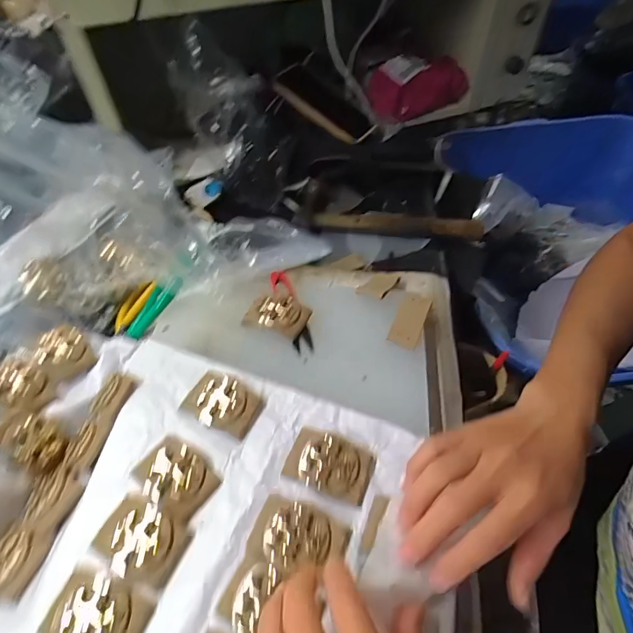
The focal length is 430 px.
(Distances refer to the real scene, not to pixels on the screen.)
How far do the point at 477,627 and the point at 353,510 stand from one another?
0.358 ft

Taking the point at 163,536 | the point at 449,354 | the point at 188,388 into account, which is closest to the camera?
the point at 163,536

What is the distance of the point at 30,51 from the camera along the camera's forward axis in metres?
0.727

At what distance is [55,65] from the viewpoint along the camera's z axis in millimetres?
712

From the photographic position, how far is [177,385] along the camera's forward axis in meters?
0.374

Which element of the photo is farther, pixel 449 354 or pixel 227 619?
pixel 449 354

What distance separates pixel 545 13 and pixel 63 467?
85.0 centimetres

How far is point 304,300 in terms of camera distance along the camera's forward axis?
42.8 cm

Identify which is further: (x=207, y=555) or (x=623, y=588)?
(x=207, y=555)

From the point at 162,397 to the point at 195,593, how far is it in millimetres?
152

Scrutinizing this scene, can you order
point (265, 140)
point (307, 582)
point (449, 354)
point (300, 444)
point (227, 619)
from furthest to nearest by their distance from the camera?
point (265, 140), point (449, 354), point (300, 444), point (227, 619), point (307, 582)

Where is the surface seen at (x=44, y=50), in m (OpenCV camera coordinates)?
(-0.448, -0.438, 0.711)

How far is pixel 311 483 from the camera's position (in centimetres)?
31.3

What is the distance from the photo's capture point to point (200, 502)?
314 millimetres

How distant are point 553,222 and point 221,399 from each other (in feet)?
2.309

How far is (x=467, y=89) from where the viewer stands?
2.353 feet

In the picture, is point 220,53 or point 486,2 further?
point 486,2

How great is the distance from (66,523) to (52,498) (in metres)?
0.025

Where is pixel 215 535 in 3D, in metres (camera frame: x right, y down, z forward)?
(-0.071, 0.154, 0.302)

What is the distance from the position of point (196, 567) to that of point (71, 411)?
0.193 meters

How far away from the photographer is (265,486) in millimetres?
322

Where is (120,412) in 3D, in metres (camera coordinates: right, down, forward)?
(-0.166, 0.082, 0.367)

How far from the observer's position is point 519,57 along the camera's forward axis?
2.278 feet
